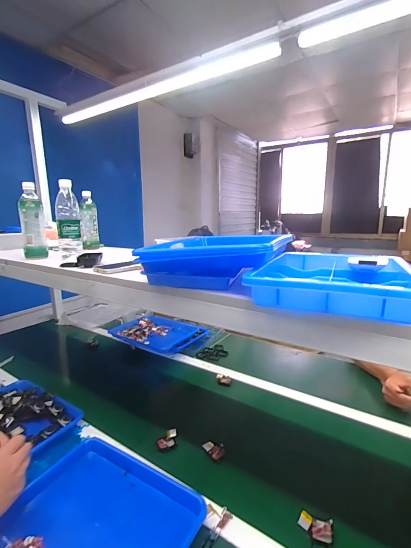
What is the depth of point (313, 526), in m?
0.495
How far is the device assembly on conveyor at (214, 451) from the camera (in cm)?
66.9
